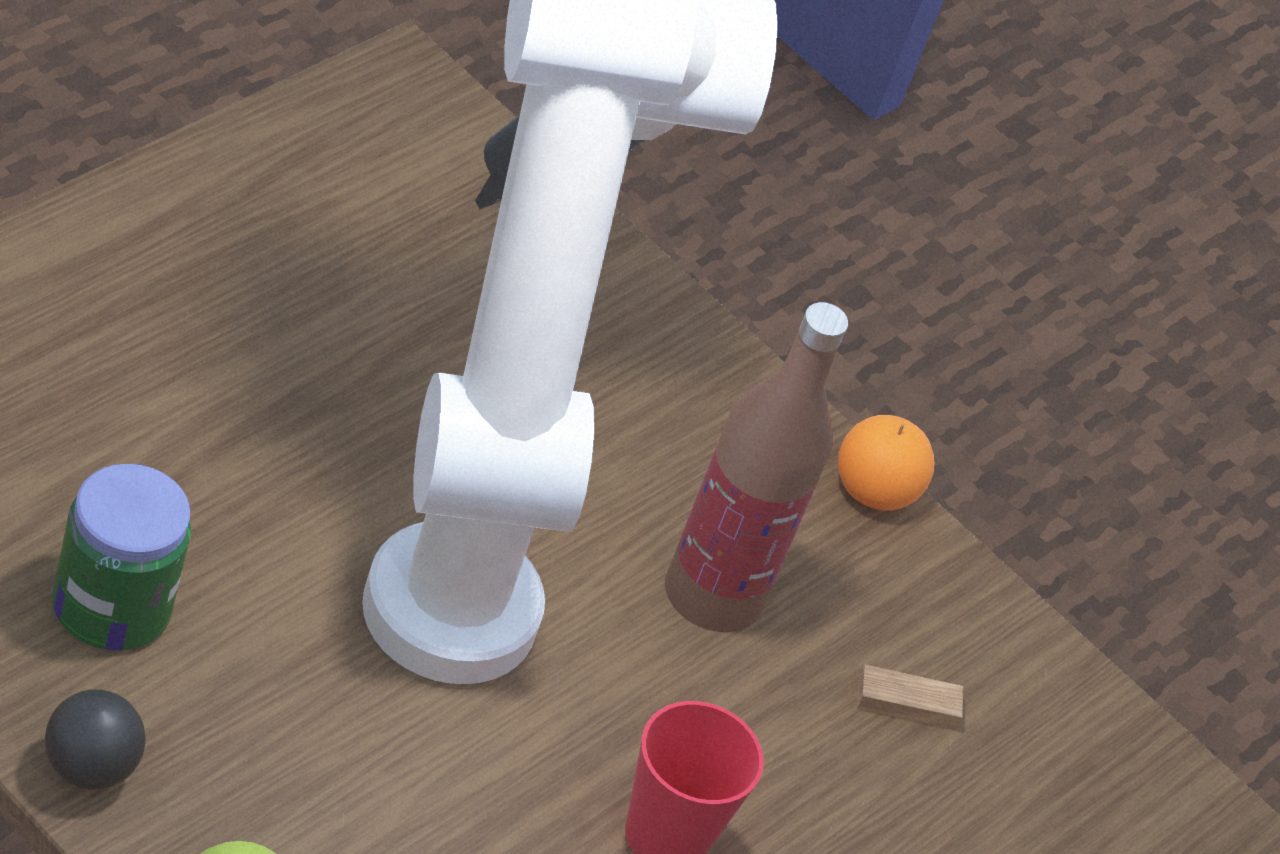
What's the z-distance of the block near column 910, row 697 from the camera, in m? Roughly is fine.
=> 2.7
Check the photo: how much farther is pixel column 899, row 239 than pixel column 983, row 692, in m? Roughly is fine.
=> 1.7
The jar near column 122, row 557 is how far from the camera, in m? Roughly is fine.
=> 2.5
